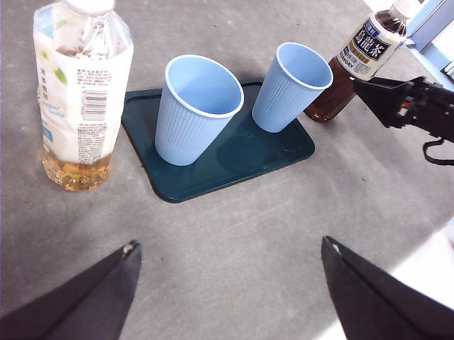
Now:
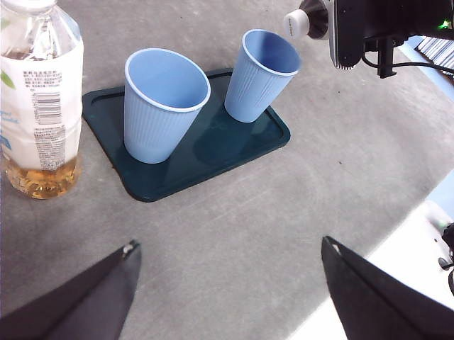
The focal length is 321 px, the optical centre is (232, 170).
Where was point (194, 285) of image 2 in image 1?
[212, 289]
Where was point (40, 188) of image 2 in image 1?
[73, 181]
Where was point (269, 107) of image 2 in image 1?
[296, 119]
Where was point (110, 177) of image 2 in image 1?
[139, 175]
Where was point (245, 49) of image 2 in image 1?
[278, 60]
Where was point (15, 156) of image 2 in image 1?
[56, 148]
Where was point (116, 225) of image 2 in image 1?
[142, 223]
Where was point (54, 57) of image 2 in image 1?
[106, 58]
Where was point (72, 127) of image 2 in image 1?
[112, 124]
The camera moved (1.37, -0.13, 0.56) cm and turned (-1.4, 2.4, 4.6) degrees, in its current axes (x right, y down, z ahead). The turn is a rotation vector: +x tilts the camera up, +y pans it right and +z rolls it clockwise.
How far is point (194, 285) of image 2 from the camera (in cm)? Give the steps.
In image 1: (212, 289)
Lens distortion: small
With the camera's turn undone = (212, 289) rotated by (1.4, -2.4, -4.6) degrees = (208, 282)
Shift in x = 208 - 194 = 14 px
Pixels from centre = 208 - 232 = -24 px
Depth = (focal length * move right - pixels from centre * move ahead) / shift = (321 * 1.37 - (-24) * 0.56) / 14 = (439.77 - (-13.44)) / 14 = 453.21 / 14 = 32.4 cm
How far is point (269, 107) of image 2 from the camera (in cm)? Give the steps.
In image 1: (296, 119)
Lens distortion: small
With the camera's turn undone = (296, 119) rotated by (1.4, -2.4, -4.6) degrees = (278, 107)
Shift in x = 278 - 269 = 9 px, too small to triangulate
Depth by eye ≈ 52.1 cm
